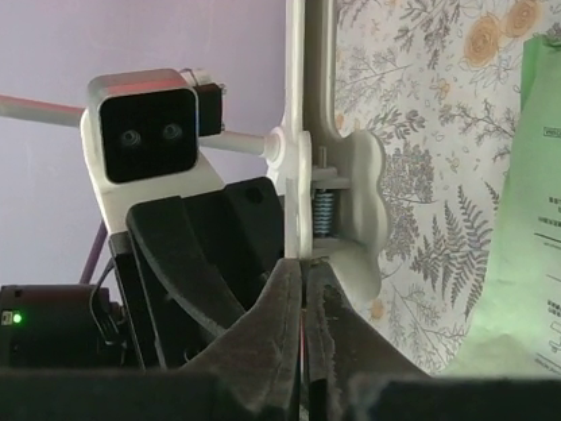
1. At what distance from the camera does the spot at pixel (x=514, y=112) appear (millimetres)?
about 390 mm
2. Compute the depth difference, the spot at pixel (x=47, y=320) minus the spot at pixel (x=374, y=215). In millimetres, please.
about 131 mm
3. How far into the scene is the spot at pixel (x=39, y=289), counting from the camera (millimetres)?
about 293 mm
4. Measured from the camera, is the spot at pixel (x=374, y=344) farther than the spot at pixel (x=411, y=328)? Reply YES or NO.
NO
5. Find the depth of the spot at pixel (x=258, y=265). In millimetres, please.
about 227 mm
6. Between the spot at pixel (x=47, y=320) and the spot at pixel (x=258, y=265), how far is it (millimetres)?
about 119 mm
